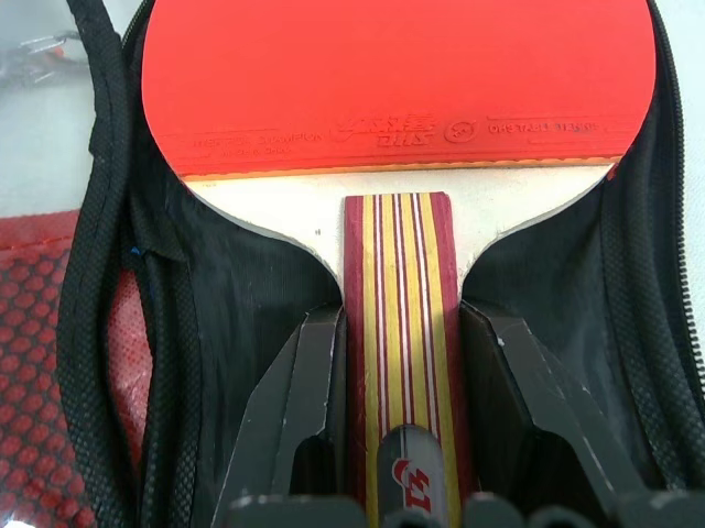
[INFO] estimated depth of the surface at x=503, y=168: 10.7 cm.
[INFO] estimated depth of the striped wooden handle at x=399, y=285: 9.1 cm.
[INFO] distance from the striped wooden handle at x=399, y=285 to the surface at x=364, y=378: 2.1 cm.
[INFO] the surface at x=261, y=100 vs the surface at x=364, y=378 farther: The surface at x=261, y=100.
